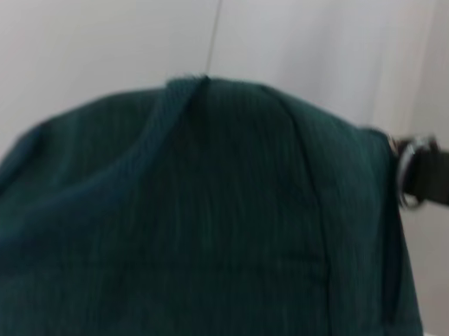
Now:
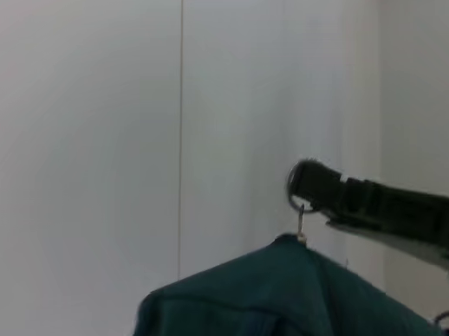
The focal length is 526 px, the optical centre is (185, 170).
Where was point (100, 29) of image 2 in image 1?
out of view
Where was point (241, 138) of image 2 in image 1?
[280, 56]
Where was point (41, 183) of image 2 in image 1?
[67, 52]
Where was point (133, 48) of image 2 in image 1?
out of view
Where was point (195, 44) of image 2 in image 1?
out of view
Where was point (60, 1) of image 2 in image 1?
out of view
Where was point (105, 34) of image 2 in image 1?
out of view
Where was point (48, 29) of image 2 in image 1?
out of view
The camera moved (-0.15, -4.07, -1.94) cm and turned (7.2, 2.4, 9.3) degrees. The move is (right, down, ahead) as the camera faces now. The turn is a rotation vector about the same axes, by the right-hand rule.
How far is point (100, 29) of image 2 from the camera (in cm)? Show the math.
Match in image 1: out of view, so can't triangulate
Depth ≈ 61.2 cm
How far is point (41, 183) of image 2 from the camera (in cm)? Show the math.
Match in image 1: (67, 52)
Lens distortion: small
Without the rotation = (67, 52) rotated by (-7.2, -2.4, -9.3) degrees = (34, 141)
Shift in y = 141 − 183 = -42 px
Pixels from centre = 141 − 170 = -29 px
Depth = (focal length × move down − pixels from centre × move ahead) / shift = (526 × (-4.07) − (-29) × (-1.94)) / (-42) = (-2140.82 − 56.26) / (-42) = -2197.08 / (-42) = 52.3 cm
